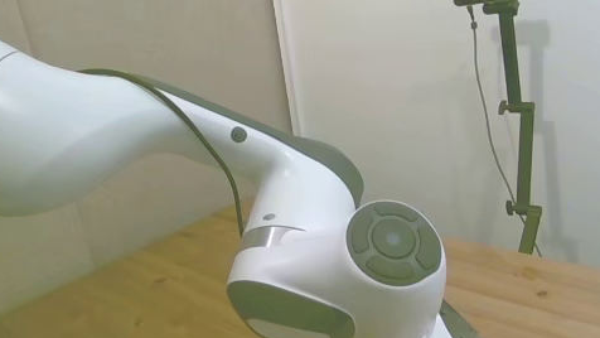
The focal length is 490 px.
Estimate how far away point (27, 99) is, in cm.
31.3
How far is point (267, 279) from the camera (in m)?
0.38
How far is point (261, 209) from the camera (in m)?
0.43
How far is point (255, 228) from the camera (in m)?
0.41
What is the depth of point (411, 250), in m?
0.35
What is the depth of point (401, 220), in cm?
36.7
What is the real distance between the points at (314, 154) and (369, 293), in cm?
14.6
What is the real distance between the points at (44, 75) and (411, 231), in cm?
27.7
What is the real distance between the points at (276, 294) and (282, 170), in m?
0.11
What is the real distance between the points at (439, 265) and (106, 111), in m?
0.26
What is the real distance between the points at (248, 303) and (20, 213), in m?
0.17
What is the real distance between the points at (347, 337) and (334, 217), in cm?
9.6
